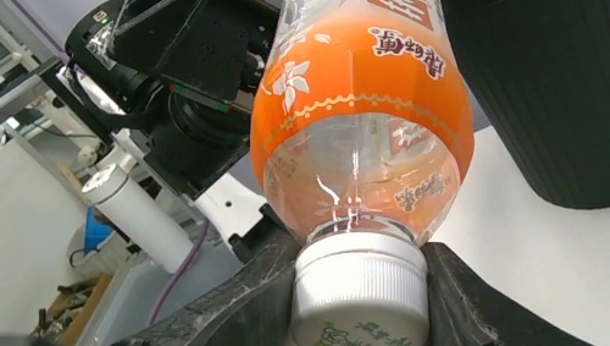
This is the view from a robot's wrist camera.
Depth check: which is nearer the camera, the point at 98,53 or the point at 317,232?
point at 317,232
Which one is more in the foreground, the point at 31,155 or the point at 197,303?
point at 197,303
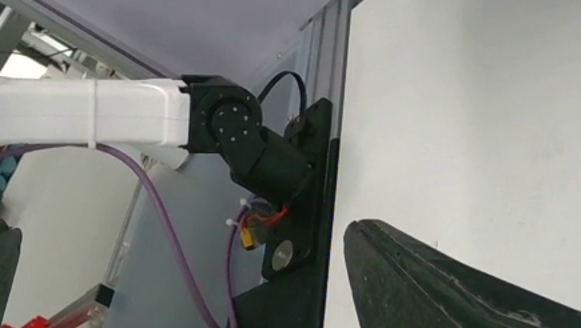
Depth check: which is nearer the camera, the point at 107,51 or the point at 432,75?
point at 432,75
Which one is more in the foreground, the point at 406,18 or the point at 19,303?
point at 406,18
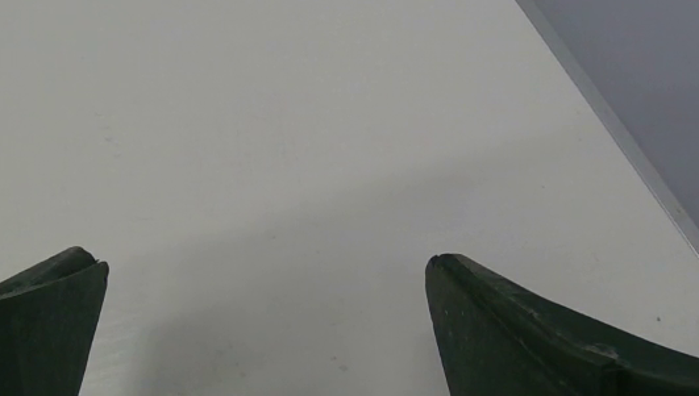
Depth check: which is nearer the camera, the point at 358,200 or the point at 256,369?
point at 256,369
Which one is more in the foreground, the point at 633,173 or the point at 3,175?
point at 3,175
